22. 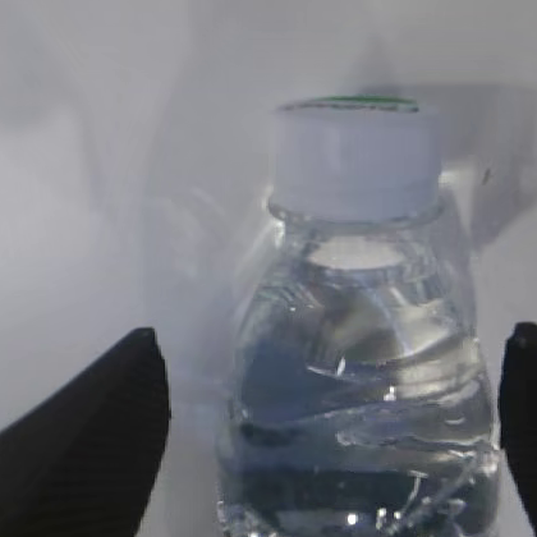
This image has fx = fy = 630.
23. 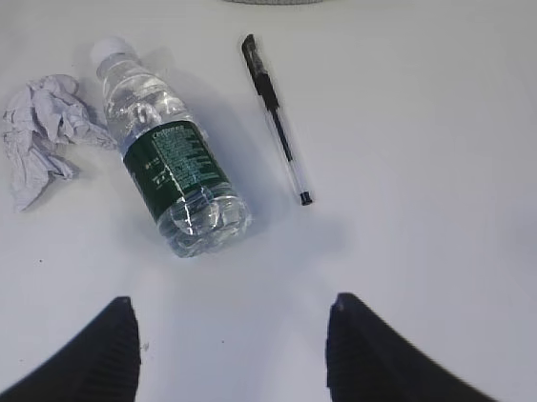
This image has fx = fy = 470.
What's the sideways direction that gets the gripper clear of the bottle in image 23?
right

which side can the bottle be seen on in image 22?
right

